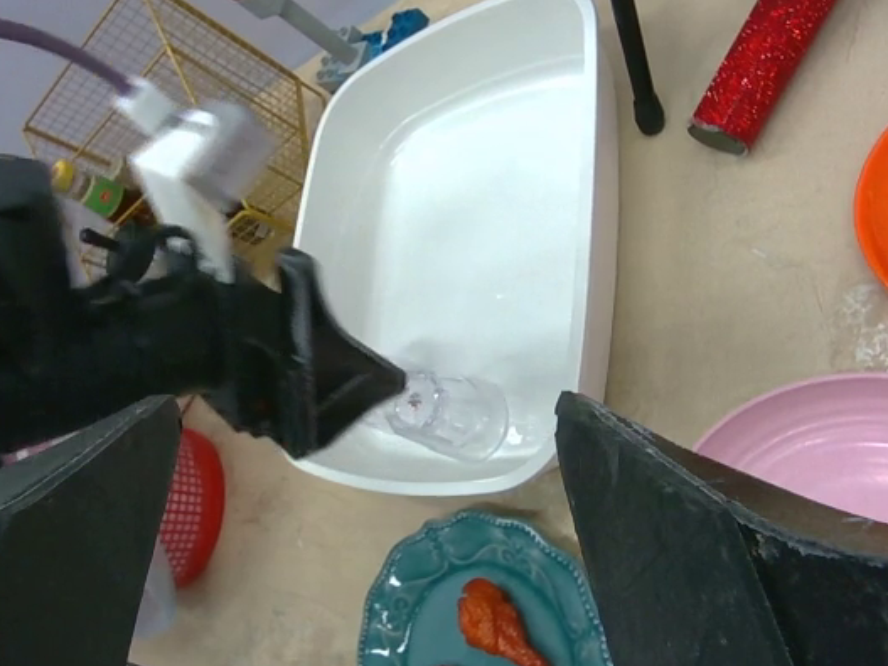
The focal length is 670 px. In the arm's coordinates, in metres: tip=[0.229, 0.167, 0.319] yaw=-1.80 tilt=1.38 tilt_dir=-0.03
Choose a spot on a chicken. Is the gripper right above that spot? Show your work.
Chicken: pixel (492, 628)
Where the gripper would land: (781, 534)
Offset right in the picture ≈ -0.162 m
Offset up in the picture ≈ -0.044 m
Picture right, in the arm's axes = (cos(yaw), sin(yaw)) = (cos(-1.80), sin(-1.80)) = (-0.227, -0.974)
Picture up, in the arm's axes = (-sin(yaw), cos(yaw)) = (0.974, -0.227)
Move = offset right × picture right + offset up × picture up = -0.162 × (-0.227, -0.974) + (-0.044) × (0.974, -0.227) = (-0.006, 0.168) m
Goal = tip + move = (0.229, 0.167) + (-0.006, 0.168) = (0.223, 0.335) m
Distance to move = √((-0.006)² + 0.168²) = 0.168 m
Lined up (within 0.02 m)? 0.168 ≥ 0.02, so no
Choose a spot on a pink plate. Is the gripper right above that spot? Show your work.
Pink plate: pixel (814, 437)
Where the gripper would land: (781, 534)
Offset right in the picture ≈ 0.029 m
Offset up in the picture ≈ 0.044 m
Picture right, in the arm's axes = (cos(yaw), sin(yaw)) = (cos(-1.80), sin(-1.80)) = (-0.227, -0.974)
Picture up, in the arm's axes = (-sin(yaw), cos(yaw)) = (0.974, -0.227)
Move = offset right × picture right + offset up × picture up = 0.029 × (-0.227, -0.974) + 0.044 × (0.974, -0.227) = (0.036, -0.038) m
Goal = tip + move = (0.229, 0.167) + (0.036, -0.038) = (0.265, 0.129) m
Distance to move = √(0.036² + (-0.038)²) = 0.052 m
Lined up (within 0.02 m)? 0.052 ≥ 0.02, so no
